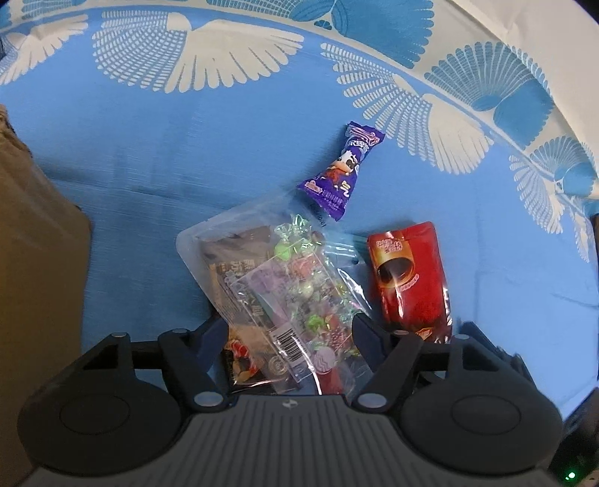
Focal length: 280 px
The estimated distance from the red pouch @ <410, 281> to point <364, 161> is 118 mm.
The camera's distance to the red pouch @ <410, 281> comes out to 208 mm.
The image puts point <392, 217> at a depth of 240 mm.
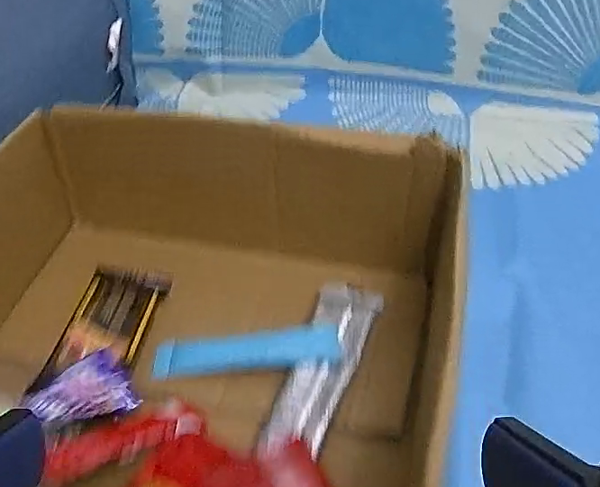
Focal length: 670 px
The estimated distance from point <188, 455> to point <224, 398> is 52 mm.
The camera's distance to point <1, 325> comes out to 411 mm.
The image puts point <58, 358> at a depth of 359 mm.
